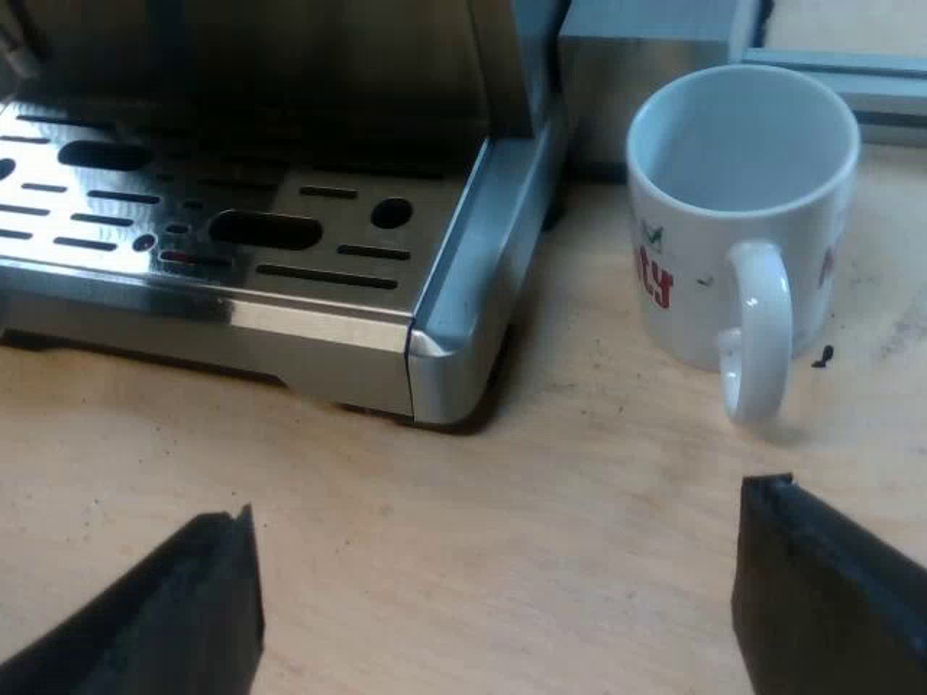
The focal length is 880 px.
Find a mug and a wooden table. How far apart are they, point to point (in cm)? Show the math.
Mug: pixel (695, 275), depth ≈ 33.3 cm
Wooden table: pixel (507, 493), depth ≈ 36.5 cm
Offset in the image plane ≈ 11.1 cm
Depth offset = 36.5 - 33.3 = 3.2 cm
Distance = √(offset in the image plane² + depth offset²) = √(11.1² + 3.2²) = 11.6 cm
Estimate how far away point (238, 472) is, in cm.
39.4
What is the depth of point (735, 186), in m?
0.388
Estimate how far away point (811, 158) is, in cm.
34.9
